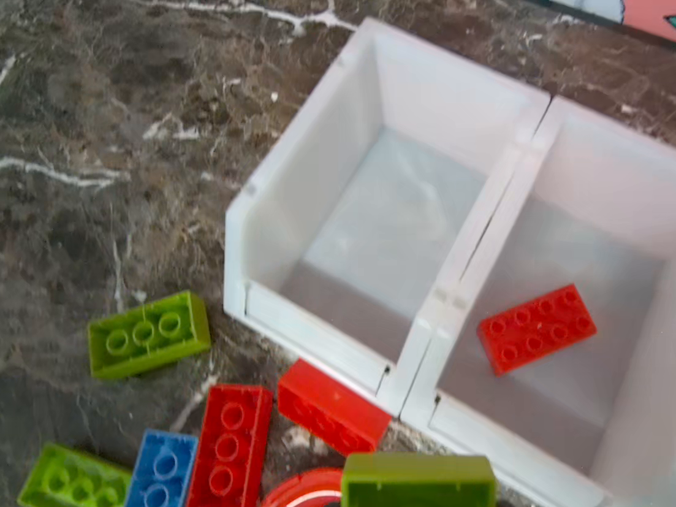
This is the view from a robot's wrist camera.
(1) Pick the nearer of point (526,65) and point (660,276). Answer in a sentence.
Solution: Comparing point (526,65) with point (660,276), the nearer to the camera is point (660,276).
(2) Camera distance of point (659,322)? Answer in a sentence.
Solution: The image puts point (659,322) at a depth of 8.2 inches.
(3) Tell me the distance from the viewpoint to point (12,477). Answer in a sentence.
Solution: Along the camera's viewing axis, point (12,477) is 11.1 inches out.
(4) closer one? point (306,231) / point (657,485)
Answer in a sentence.
Solution: Of point (306,231) and point (657,485), the one in front from the camera's view is point (657,485).
(5) distance from camera to point (303,138)? Answer in a sentence.
Solution: The camera sees point (303,138) at a depth of 9.4 inches.
